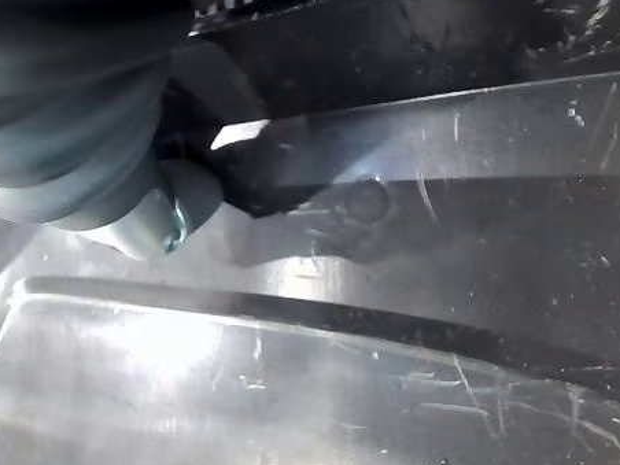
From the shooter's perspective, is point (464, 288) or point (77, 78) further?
point (464, 288)

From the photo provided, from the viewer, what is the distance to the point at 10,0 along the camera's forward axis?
42 millimetres

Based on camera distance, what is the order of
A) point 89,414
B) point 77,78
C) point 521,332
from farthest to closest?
point 89,414, point 521,332, point 77,78

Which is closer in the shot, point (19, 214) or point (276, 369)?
point (19, 214)

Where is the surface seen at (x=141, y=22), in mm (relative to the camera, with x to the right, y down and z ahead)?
(-22, -28, 55)

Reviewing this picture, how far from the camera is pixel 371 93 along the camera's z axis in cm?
10.4

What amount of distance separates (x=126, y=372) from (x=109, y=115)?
0.080 metres

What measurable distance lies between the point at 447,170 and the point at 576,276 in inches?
1.24

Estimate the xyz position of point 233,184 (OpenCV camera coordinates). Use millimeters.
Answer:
(-21, -13, 116)

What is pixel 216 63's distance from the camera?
0.099 meters

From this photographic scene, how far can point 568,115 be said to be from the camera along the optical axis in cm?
9.1

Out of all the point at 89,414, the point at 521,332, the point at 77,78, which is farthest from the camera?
the point at 89,414

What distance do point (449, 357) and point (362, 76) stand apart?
0.208 feet

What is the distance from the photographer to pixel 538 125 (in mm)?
92

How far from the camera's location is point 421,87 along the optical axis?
101 millimetres

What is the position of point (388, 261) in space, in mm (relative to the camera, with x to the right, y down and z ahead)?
(17, 6, 97)

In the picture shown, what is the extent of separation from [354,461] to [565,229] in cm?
6.2

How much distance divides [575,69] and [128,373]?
128 mm

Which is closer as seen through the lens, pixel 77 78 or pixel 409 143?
pixel 77 78

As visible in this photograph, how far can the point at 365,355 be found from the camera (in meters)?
0.094

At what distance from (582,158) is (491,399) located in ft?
0.163

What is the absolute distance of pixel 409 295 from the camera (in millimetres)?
94

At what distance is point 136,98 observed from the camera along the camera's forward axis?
63 mm
